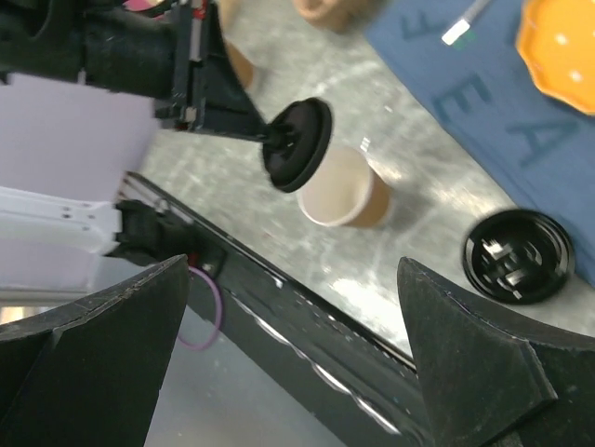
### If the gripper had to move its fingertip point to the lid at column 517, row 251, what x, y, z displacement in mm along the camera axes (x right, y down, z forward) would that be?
(201, 9, 184)

